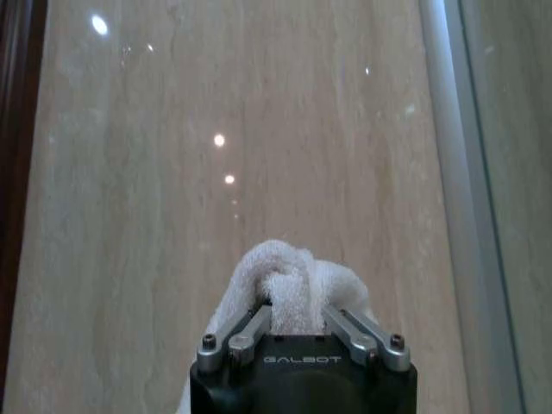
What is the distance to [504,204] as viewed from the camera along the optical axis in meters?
0.275

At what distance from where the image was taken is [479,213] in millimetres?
289

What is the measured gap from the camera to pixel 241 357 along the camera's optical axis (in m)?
0.120

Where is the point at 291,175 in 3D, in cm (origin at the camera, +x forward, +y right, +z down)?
(31.5, 1.4, -3.0)

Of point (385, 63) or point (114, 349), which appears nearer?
point (114, 349)

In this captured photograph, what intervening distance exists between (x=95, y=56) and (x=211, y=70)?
133mm

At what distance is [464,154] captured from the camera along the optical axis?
0.306 metres

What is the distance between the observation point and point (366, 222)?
0.314 metres

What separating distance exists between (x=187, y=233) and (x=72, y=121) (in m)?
0.159

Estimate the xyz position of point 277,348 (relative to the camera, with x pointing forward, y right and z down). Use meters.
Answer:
(0.132, -0.001, 0.049)

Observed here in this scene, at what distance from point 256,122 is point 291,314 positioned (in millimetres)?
203

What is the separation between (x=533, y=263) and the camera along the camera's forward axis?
251 mm

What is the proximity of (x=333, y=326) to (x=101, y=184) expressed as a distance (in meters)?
0.270

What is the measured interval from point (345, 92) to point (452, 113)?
123mm

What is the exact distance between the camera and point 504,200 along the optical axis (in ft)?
0.901

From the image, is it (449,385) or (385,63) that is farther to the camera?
(385,63)

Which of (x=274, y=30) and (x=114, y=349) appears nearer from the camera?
(x=114, y=349)

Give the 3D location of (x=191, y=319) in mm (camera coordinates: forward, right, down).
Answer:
(279, -87, 81)

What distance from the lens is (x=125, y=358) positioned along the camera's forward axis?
26.8 centimetres

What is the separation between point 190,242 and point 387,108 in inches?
10.25

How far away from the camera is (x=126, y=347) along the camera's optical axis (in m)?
0.270
